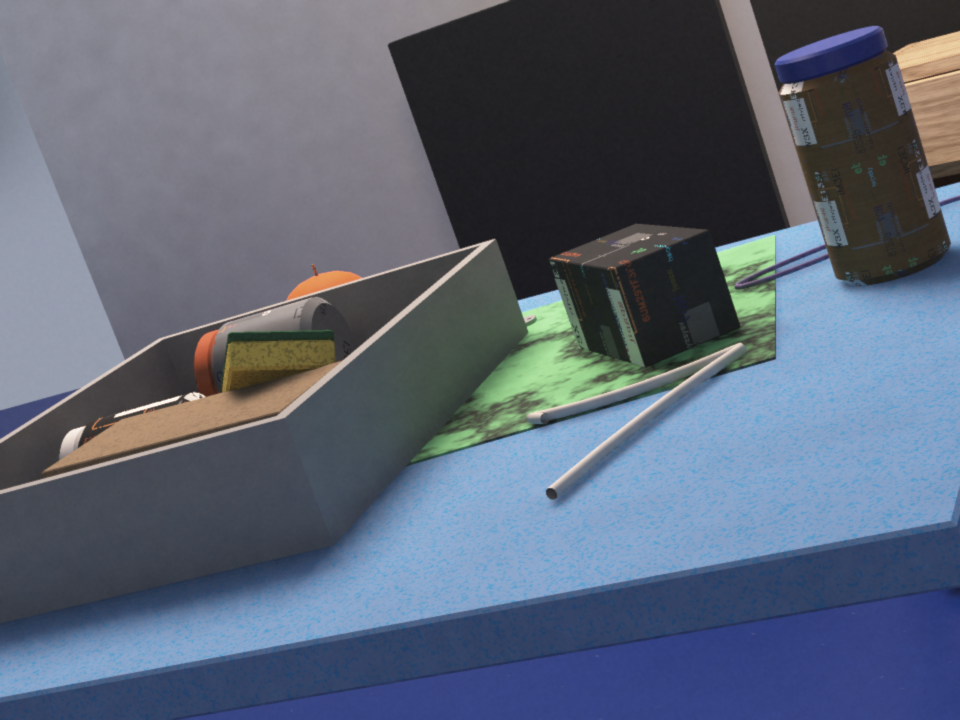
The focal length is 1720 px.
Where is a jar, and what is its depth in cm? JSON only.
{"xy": [862, 157], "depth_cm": 104.7}
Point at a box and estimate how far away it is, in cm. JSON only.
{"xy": [645, 293], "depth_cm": 105.9}
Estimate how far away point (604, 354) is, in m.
1.131
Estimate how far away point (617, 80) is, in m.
4.322
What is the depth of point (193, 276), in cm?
593.4
